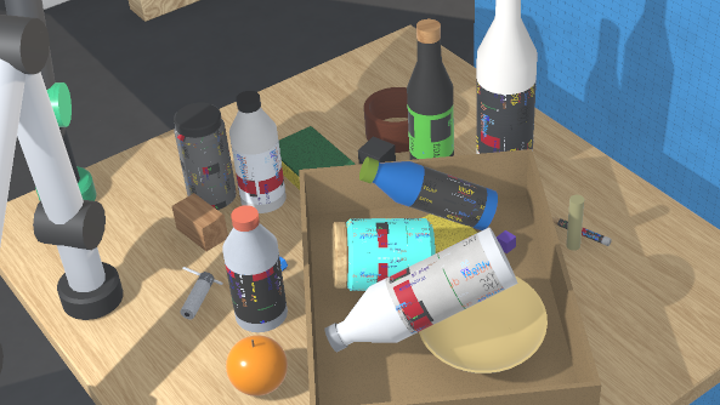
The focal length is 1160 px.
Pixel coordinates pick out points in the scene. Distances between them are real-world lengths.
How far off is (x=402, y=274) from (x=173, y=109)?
1633 mm

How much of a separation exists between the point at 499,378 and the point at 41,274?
59.5 cm

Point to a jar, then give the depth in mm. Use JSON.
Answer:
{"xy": [378, 249], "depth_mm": 1335}

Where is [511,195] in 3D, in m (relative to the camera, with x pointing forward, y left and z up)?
(1.529, -0.201, 0.009)

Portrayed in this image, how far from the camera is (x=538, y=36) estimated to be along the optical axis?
1.847 m

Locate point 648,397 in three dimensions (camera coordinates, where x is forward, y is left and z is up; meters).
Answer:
(1.262, -0.318, -0.214)

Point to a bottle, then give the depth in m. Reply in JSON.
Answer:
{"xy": [256, 155], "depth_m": 1.478}

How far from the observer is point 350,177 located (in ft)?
4.892

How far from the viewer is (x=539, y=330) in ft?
4.267

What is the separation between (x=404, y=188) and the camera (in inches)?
55.46

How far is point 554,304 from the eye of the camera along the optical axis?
4.507 ft

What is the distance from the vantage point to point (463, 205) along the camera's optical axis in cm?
142.7

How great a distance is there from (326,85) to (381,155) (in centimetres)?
24.2

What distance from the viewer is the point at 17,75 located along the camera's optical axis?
3.828 feet

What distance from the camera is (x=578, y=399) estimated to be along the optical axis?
1195mm

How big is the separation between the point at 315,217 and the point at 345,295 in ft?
0.498

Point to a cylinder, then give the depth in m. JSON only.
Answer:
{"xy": [574, 222], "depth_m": 1.418}
